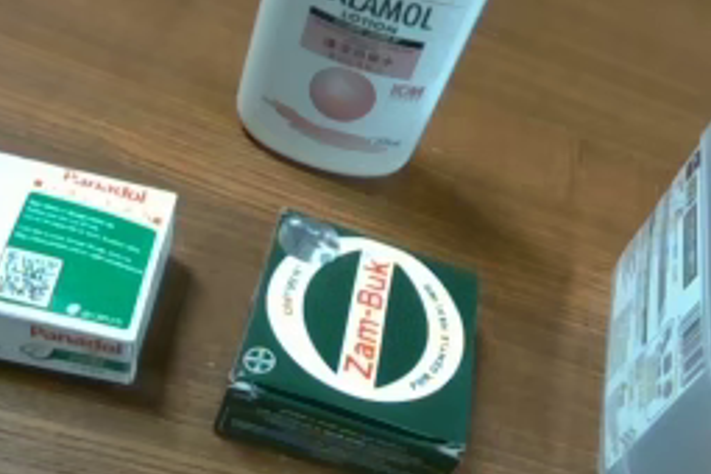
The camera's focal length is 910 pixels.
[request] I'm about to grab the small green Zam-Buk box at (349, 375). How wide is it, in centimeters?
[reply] 6.1 cm.
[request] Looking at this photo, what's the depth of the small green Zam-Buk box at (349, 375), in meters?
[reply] 0.230 m.
